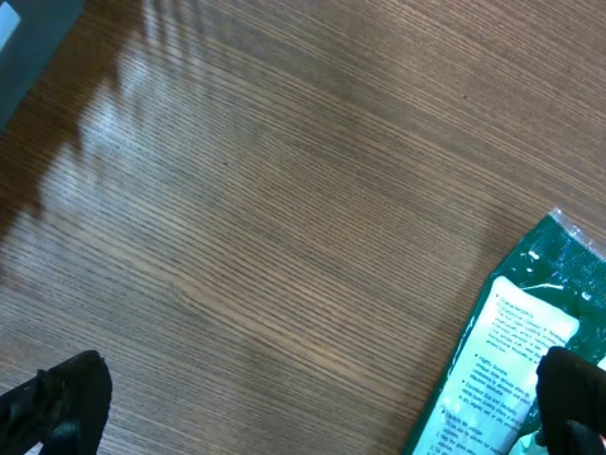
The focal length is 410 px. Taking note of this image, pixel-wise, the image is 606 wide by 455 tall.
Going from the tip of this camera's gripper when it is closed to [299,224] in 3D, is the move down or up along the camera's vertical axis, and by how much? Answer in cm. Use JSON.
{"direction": "up", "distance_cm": 3.6}

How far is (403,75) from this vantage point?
0.233 m

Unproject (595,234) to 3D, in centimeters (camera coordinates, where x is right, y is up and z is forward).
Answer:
(17.7, -0.4, 23.8)

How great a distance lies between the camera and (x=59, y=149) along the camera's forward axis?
0.212 meters

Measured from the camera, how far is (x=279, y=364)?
21.3cm

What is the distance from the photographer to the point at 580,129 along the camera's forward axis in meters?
0.242

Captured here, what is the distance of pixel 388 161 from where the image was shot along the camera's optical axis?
229 mm

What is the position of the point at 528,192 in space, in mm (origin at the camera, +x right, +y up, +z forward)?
(134, 21, 235)

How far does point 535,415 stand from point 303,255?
14.9 cm

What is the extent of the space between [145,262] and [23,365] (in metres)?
0.074

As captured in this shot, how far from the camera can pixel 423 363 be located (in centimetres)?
22.1

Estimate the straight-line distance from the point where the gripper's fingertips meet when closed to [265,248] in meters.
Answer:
0.127

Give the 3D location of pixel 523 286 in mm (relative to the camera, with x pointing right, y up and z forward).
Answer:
(121, -32, 218)

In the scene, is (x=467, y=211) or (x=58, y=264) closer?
(x=58, y=264)

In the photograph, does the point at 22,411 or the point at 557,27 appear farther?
the point at 557,27

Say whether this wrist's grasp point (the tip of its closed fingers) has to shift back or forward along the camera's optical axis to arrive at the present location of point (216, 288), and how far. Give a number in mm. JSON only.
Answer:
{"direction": "forward", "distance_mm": 118}

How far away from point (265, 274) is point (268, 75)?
108 millimetres

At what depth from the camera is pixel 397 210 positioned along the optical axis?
227mm

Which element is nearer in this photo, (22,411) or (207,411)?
(22,411)

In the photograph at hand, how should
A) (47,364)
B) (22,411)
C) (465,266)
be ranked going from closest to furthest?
1. (22,411)
2. (47,364)
3. (465,266)

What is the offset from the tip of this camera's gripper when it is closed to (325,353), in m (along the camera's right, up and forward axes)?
(0.008, -0.032, 0.121)

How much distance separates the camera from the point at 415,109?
0.763ft

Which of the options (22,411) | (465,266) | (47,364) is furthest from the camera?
(465,266)

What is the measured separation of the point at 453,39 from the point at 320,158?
4.32 inches

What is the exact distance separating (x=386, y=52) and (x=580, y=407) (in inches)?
8.21

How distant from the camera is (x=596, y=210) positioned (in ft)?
0.783

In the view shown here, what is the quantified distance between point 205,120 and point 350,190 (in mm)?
86
